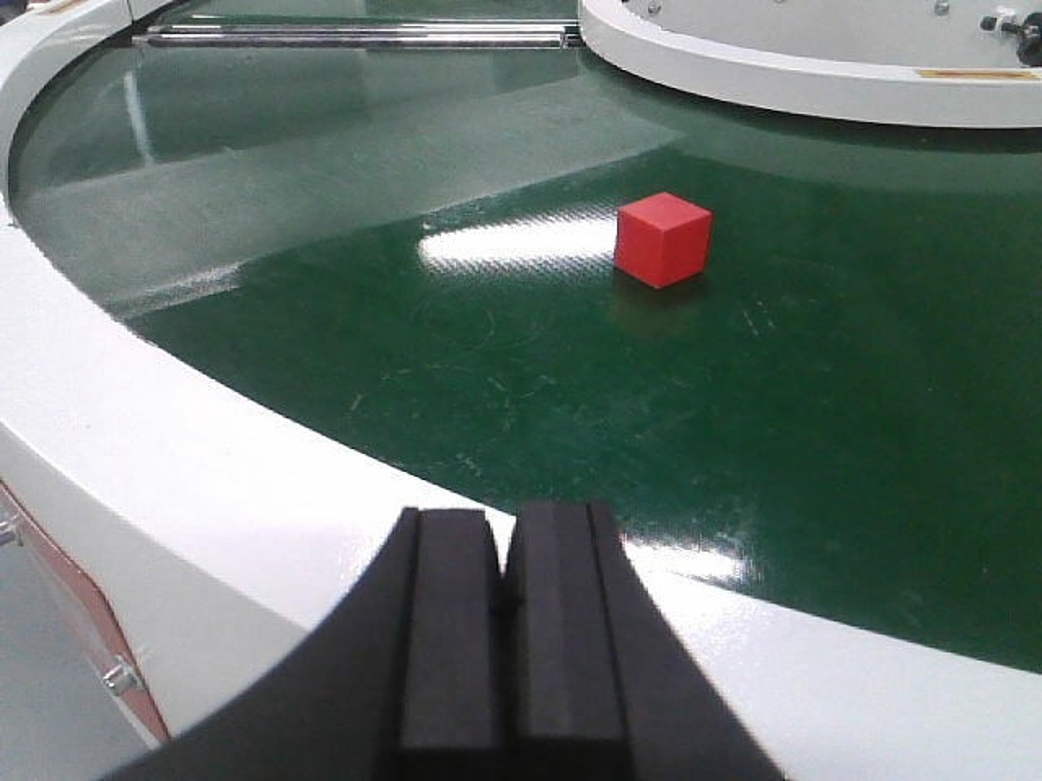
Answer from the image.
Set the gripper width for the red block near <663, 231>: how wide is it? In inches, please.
About 1.9 inches across.

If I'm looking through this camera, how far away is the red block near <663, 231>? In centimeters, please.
Roughly 40.5 centimeters from the viewpoint.

